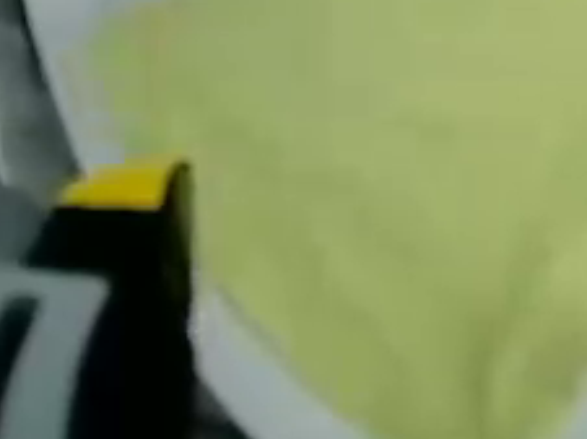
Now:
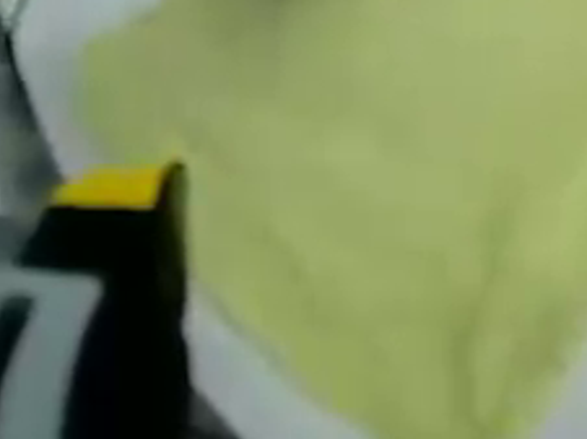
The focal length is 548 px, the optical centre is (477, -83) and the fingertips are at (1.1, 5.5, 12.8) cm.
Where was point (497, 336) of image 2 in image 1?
[512, 351]
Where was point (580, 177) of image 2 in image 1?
out of view
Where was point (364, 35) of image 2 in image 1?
[389, 36]
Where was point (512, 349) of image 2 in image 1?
[528, 364]
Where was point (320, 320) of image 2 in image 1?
[332, 322]
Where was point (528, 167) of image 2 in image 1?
[555, 189]
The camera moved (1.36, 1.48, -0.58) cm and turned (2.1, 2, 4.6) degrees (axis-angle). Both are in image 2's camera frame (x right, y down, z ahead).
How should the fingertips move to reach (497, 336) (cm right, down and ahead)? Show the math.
In image 1: (512, 351)
Lens distortion: too large to triangulate
Estimated depth ≈ 14.7 cm
Right of the camera ≈ 0.7 cm
Down from the camera ≈ 14.4 cm
From the fingertips = (right, down, depth) - fingertips = (0.7, 14.4, 14.7) - (1.1, 5.5, 12.8) = (-0.4, 8.9, 1.9) cm
Between the fingers? no
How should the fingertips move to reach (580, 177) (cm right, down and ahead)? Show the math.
In image 1: out of view, so can't triangulate
Estimated depth ≈ 18.9 cm
Right of the camera ≈ 3.9 cm
Down from the camera ≈ 9.9 cm
From the fingertips = (right, down, depth) - fingertips = (3.9, 9.9, 18.9) - (1.1, 5.5, 12.8) = (2.8, 4.4, 6.1) cm
Between the fingers? no
